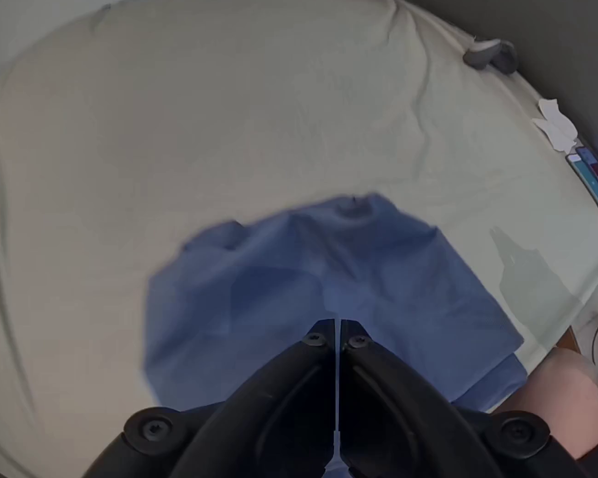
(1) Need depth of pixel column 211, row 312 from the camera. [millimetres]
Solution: 200 mm
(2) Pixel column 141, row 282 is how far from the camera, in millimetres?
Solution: 199 mm
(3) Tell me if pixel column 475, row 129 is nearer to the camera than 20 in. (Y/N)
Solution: Y
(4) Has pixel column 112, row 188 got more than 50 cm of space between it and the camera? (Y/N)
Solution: N
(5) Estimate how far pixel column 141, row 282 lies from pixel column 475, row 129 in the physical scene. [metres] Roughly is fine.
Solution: 0.46 m
